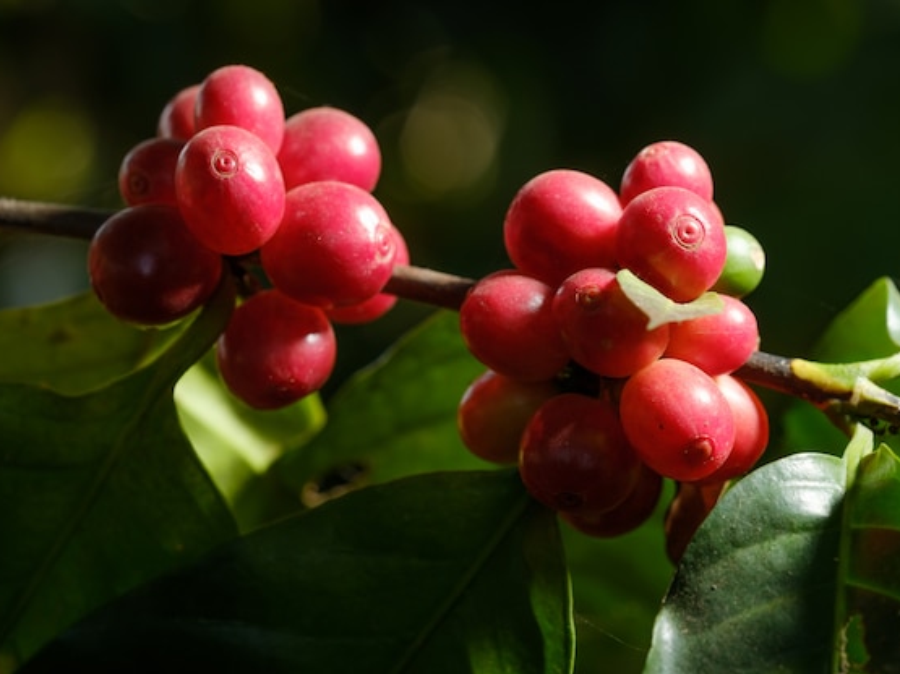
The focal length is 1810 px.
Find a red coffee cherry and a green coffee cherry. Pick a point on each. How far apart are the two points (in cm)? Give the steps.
Red coffee cherry: at (151, 266), depth ≈ 20.6 cm
Green coffee cherry: at (741, 263), depth ≈ 20.7 cm
Offset across the image ≈ 6.7 cm
Depth offset = 20.7 - 20.6 = 0.1 cm
Total distance = sqrt(offset across the image^2 + depth offset^2) = sqrt(6.7^2 + 0.1^2) = 6.7 cm
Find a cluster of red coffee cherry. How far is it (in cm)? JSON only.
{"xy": [610, 349], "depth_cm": 19.3}
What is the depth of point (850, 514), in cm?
19.3
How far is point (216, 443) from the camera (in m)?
0.275
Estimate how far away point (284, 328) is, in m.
0.211
